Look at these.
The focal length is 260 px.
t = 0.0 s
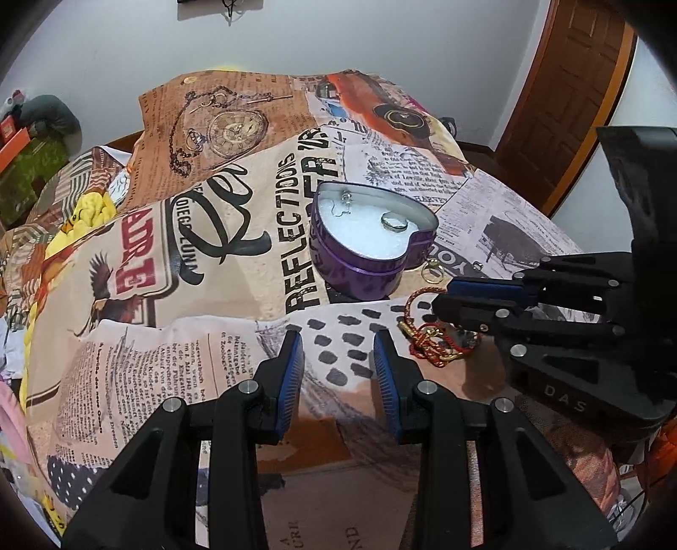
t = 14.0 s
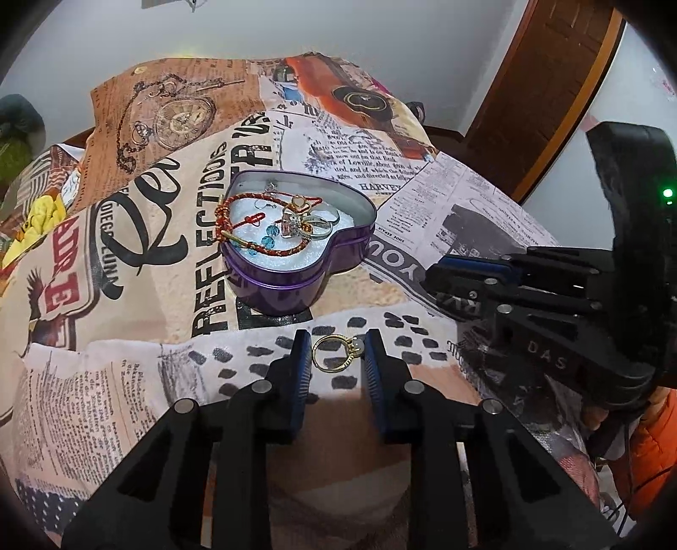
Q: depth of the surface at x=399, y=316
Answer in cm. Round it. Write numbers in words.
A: Fifteen centimetres.
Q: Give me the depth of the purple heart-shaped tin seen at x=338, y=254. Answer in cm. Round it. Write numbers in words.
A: Fifteen centimetres.
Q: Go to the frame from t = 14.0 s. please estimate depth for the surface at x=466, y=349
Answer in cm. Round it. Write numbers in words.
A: Fourteen centimetres.
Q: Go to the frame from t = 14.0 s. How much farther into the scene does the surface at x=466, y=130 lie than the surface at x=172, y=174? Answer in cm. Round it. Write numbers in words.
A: One hundred fifty-six centimetres.
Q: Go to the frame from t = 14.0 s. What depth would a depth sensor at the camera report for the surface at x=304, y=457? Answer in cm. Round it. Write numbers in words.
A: Eight centimetres.
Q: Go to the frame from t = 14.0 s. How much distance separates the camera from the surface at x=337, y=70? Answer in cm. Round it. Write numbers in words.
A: Fifty-five centimetres.
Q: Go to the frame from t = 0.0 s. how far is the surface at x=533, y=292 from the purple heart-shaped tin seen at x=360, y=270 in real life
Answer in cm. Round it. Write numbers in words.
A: Ten centimetres.
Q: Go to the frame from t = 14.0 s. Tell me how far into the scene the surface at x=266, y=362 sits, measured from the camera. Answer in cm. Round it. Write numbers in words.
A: Eleven centimetres.
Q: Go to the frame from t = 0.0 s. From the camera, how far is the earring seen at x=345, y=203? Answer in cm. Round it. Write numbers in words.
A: Twenty-one centimetres.
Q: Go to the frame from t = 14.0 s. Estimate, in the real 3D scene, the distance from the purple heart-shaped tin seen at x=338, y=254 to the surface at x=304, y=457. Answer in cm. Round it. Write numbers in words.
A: Eleven centimetres.
